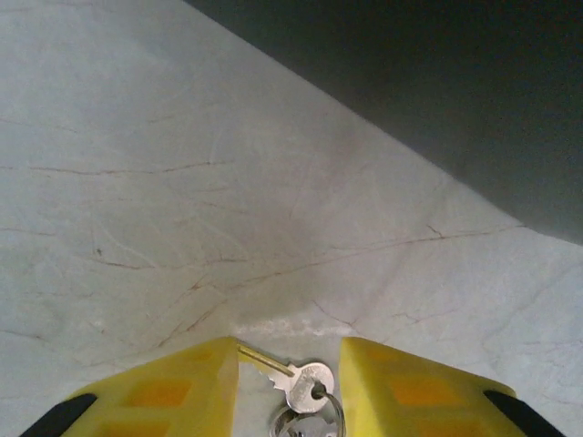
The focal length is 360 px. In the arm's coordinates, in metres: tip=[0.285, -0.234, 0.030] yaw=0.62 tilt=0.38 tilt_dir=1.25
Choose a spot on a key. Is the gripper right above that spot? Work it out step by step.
Key: pixel (305, 381)
Going straight down, the gripper lands at: (275, 330)
Offset right in the picture ≈ 0.009 m
Offset up in the picture ≈ -0.020 m
Picture right, in the arm's axes = (cos(yaw), sin(yaw)) = (cos(0.62), sin(0.62)) = (0.814, 0.581)
Picture up, in the arm's axes = (-sin(yaw), cos(yaw)) = (-0.581, 0.814)
Move = offset right · picture right + offset up · picture up = 0.009 · (0.814, 0.581) + (-0.020) · (-0.581, 0.814) = (0.019, -0.011) m
Target = tip + move = (0.285, -0.234) + (0.019, -0.011) = (0.304, -0.245) m
Length of the move = √(0.019² + (-0.011)²) = 0.022 m
Lined up (within 0.02 m)? 0.022 ≥ 0.02, so no
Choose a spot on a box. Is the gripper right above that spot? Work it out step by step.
Box: pixel (437, 90)
Going straight down, the gripper lands at: (275, 330)
Offset right in the picture ≈ 0.042 m
Offset up in the picture ≈ 0.067 m
Picture right, in the arm's axes = (cos(yaw), sin(yaw)) = (cos(0.62), sin(0.62)) = (0.814, 0.581)
Picture up, in the arm's axes = (-sin(yaw), cos(yaw)) = (-0.581, 0.814)
Move = offset right · picture right + offset up · picture up = 0.042 · (0.814, 0.581) + 0.067 · (-0.581, 0.814) = (-0.005, 0.079) m
Target = tip + move = (0.285, -0.234) + (-0.005, 0.079) = (0.280, -0.155) m
Length of the move = √((-0.005)² + 0.079²) = 0.079 m
Lined up (within 0.02 m)? 0.079 ≥ 0.02, so no
